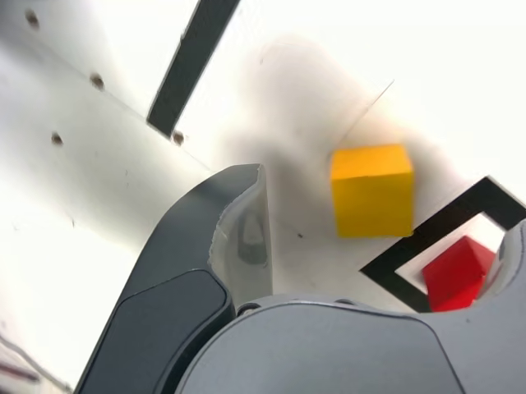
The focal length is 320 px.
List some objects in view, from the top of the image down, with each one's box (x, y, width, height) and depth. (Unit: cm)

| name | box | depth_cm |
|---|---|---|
| yellow cube | [330, 144, 84, 93] | 16.3 |
| red block | [422, 236, 73, 76] | 19.3 |

